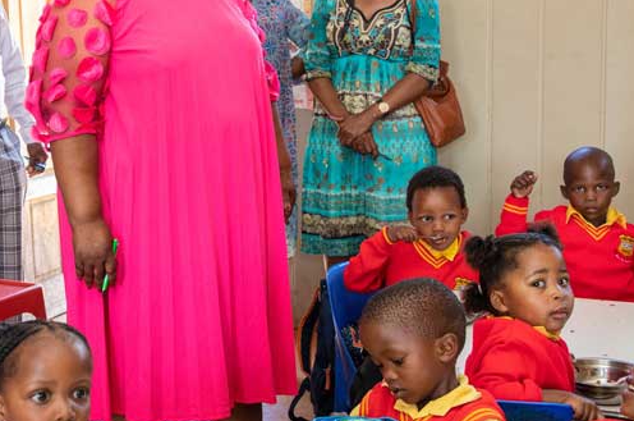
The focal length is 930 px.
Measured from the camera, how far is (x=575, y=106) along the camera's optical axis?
4241mm

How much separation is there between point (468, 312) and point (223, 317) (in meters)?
0.63

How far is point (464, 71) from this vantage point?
172 inches

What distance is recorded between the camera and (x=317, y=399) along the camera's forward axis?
9.39ft

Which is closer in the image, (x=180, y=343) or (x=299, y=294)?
(x=180, y=343)

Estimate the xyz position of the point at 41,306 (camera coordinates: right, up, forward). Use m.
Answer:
(-0.92, -0.32, 3.02)

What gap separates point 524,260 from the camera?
2092 millimetres

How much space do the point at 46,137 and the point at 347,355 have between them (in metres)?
0.92

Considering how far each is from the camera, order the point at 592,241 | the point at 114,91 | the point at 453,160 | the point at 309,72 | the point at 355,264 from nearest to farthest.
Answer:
the point at 114,91
the point at 355,264
the point at 592,241
the point at 309,72
the point at 453,160

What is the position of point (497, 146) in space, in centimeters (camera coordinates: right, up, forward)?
(83, 30, 438)

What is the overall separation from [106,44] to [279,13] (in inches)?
83.0

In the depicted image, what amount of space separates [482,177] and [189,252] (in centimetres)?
266

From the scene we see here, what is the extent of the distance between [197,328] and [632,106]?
279 centimetres

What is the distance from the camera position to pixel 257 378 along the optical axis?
7.00 feet

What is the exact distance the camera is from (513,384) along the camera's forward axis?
183 cm

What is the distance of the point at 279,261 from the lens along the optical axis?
2182mm

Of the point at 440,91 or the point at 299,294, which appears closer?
the point at 440,91

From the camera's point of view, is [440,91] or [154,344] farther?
[440,91]

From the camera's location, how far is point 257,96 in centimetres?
208

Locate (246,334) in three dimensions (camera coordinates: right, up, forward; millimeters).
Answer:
(-162, -282, 2113)

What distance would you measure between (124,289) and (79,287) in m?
0.10

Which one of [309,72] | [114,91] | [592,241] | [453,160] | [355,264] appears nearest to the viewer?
[114,91]

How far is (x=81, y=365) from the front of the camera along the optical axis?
1.33 metres
